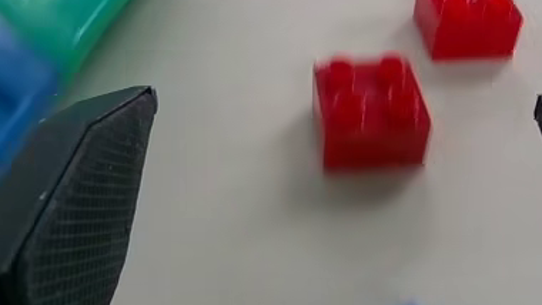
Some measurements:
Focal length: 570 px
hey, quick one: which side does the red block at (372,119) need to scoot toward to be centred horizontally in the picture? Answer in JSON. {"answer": "left"}
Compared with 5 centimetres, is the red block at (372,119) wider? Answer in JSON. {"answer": false}
